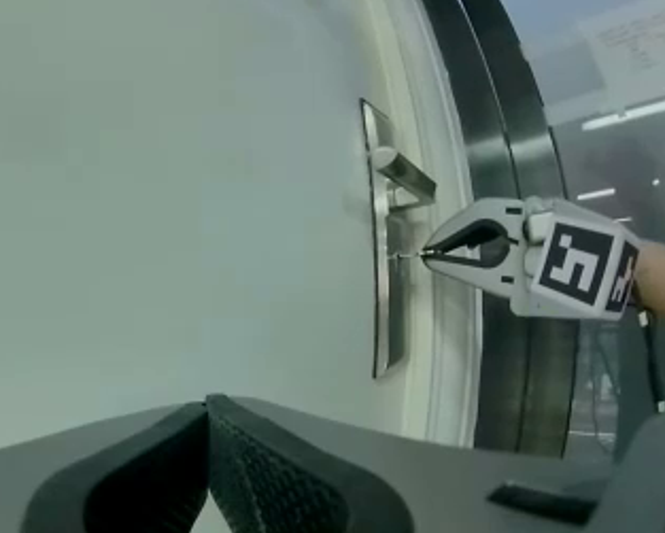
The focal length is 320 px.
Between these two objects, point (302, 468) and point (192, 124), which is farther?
point (192, 124)

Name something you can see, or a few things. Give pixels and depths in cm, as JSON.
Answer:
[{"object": "plate", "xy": [385, 325], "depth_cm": 37.8}]

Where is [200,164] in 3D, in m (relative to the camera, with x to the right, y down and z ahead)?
(-0.086, -0.071, 0.199)

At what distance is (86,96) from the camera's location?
0.434 feet

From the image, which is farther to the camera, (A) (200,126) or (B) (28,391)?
(A) (200,126)

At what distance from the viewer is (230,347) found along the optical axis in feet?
0.687

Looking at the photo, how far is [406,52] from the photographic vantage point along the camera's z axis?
19.35 inches

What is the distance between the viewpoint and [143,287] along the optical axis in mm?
160

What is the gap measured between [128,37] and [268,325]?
236 mm

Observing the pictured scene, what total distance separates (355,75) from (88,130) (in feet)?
1.207

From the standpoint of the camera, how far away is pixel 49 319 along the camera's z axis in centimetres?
11.5

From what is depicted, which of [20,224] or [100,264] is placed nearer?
[20,224]

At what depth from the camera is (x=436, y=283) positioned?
0.443 m

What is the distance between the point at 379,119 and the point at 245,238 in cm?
29.8

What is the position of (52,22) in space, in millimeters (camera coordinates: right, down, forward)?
(-155, -154, 111)

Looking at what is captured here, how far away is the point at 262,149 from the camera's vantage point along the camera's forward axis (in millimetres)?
249

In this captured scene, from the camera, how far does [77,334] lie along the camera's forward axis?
127 millimetres

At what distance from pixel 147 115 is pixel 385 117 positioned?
359mm
